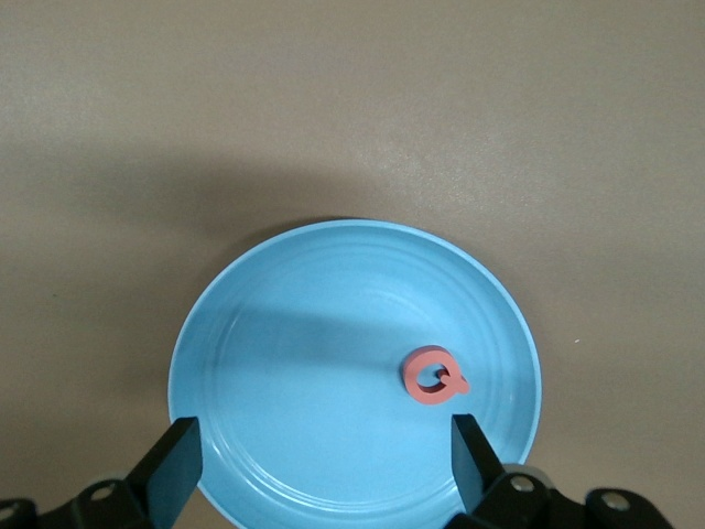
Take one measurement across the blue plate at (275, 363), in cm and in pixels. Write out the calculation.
Physical size ≈ 19.4 cm
Opposite edges: (169, 374), (540, 374)
Apparent size = 540 - 169 = 371 px
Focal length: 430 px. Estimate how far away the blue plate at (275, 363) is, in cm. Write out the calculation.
Depth = focal length · physical size / apparent size = 430 · 19.4 / 371 = 22.5 cm
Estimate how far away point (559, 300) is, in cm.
24.3
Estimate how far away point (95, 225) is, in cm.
22.9
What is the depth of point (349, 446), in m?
0.251
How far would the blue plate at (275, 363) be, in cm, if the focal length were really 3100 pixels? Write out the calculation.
Depth = focal length · physical size / apparent size = 3100 · 19.4 / 371 = 162.1 cm
